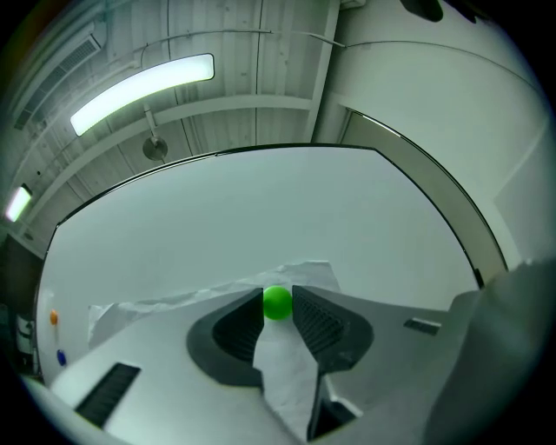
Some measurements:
proximity winner the spot at pixel [298, 105] vs the magnet @ [279, 302] - the magnet @ [279, 302]
sensor-to-spot at pixel [276, 116] distance - 1227 mm
distance camera to the spot at pixel [373, 192] - 236 mm
more remote of the spot at pixel [282, 255] and the spot at pixel [325, 231] - the spot at pixel [325, 231]
deeper object, the spot at pixel [354, 153] vs the spot at pixel [272, 190] - the spot at pixel [354, 153]
spatial distance the magnet @ [279, 302] to the spot at pixel [298, 105] - 1576 mm
